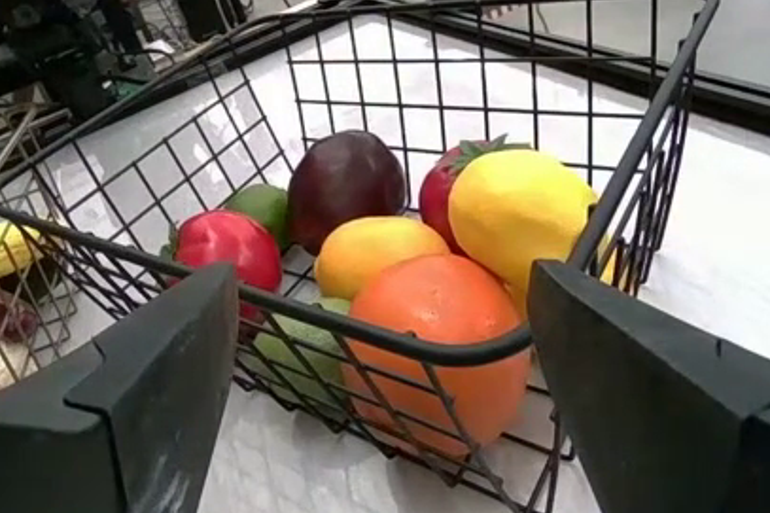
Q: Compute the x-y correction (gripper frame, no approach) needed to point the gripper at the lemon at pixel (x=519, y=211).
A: 6.2 centimeters to the right; 3.5 centimeters down
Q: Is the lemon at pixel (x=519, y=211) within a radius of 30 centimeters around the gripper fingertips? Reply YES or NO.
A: YES
